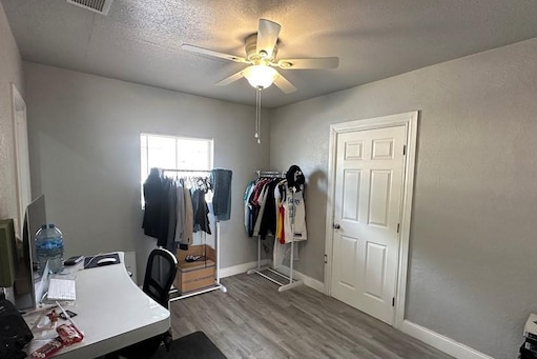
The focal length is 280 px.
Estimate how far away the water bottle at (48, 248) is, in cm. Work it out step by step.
Endpoints: (52, 223), (52, 273)
True size ≈ 34.1 cm
Size in pixels = 273 − 223 = 50 px
Depth = focal length × true size ÷ size in pixels = 280 × 34.1 ÷ 50 = 191.0 cm
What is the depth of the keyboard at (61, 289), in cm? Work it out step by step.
Endpoints: (47, 291), (76, 291)
True size ≈ 17.2 cm
Size in pixels = 76 − 47 = 29 px
Depth = focal length × true size ÷ size in pixels = 280 × 17.2 ÷ 29 = 166.1 cm
